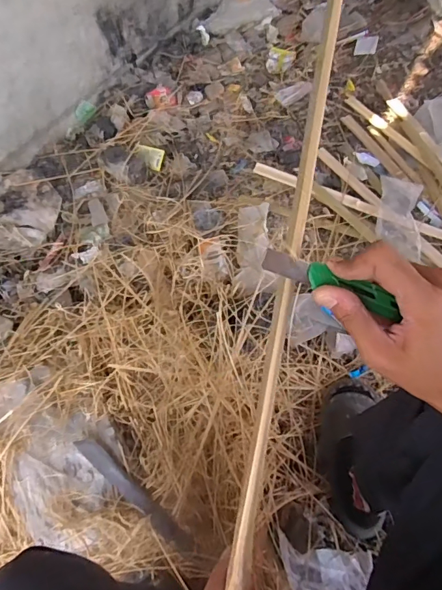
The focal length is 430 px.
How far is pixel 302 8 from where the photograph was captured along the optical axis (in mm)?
1526

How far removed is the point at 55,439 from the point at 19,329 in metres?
0.28

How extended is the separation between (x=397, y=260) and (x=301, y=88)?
126.3 cm

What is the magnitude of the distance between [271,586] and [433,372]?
0.58 metres

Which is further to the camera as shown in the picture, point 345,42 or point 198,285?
point 345,42

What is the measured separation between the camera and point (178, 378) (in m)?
0.81

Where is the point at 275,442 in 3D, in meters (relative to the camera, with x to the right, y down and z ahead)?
(0.103, 0.278, 0.806)

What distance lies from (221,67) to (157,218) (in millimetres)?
630

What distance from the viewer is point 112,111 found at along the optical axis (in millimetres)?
1295

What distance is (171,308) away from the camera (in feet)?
3.01

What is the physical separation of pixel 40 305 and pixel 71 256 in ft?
0.45

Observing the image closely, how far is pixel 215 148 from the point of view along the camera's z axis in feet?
4.16

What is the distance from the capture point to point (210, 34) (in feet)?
4.87

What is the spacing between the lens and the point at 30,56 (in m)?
1.09

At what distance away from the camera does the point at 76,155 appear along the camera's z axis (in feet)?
4.08

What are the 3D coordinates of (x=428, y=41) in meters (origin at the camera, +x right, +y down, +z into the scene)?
(0.678, -0.826, 1.366)

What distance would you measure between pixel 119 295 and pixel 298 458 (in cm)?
48.3

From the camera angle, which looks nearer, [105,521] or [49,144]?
[105,521]

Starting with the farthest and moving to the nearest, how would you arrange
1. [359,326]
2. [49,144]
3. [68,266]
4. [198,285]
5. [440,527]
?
1. [49,144]
2. [68,266]
3. [198,285]
4. [440,527]
5. [359,326]

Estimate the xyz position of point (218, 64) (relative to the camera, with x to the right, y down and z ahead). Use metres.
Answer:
(-0.006, -0.757, 1.415)

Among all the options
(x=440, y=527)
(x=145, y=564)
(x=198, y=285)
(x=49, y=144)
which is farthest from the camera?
(x=49, y=144)

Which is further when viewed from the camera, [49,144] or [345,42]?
[345,42]

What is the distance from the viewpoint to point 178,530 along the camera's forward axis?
74.1 cm
